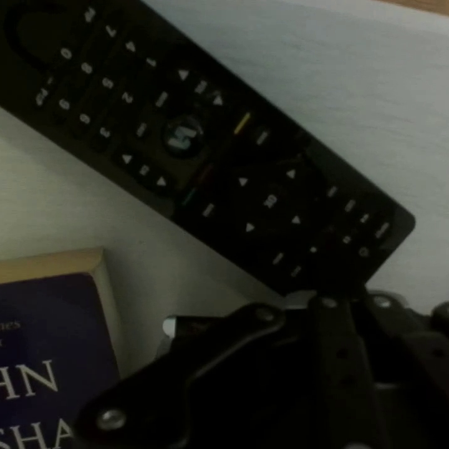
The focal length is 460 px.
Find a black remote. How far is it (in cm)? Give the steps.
Position in the image: (86, 66)
Edges: (141, 199), (227, 70)
Size in the image = sqrt((227 - 141)^2 + (199 - 70)^2) = 155 px
True size: about 5.3 cm
Depth = focal length * true size / size in the image = 460 * 5.3 / 155 = 15.7 cm
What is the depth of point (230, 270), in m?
0.20
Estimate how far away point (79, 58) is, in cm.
14.5
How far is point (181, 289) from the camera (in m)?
0.20
